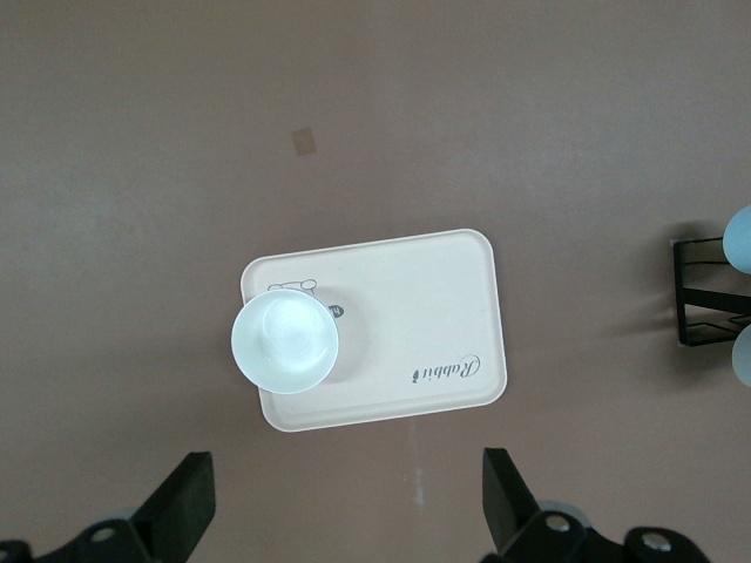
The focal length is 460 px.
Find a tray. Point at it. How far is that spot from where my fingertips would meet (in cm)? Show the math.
Where the fingertips would meet: at (350, 458), depth ≈ 16.4 cm
Tray: at (434, 317), depth ≈ 55.7 cm
Forward = object depth − fingertip depth = 55.7 − 16.4 = 39.3 cm
Right of the fingertips ≈ 7.8 cm
Down from the fingertips ≈ -2.5 cm
Total distance = √(forward² + right² + down²) = √(39.3² + 7.8² + (-2.5)²) = 40.1 cm
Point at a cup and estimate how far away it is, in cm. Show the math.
Location: (285, 341)
Opposite edges: (231, 341), (338, 341)
Apparent size = 338 − 231 = 107 px
Actual size ≈ 11.9 cm
Distance from the camera = focal length × actual size ÷ apparent size = 460 × 11.9 ÷ 107 = 51.2 cm
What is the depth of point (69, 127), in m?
0.53
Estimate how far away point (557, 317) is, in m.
0.56
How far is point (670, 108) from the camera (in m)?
0.54
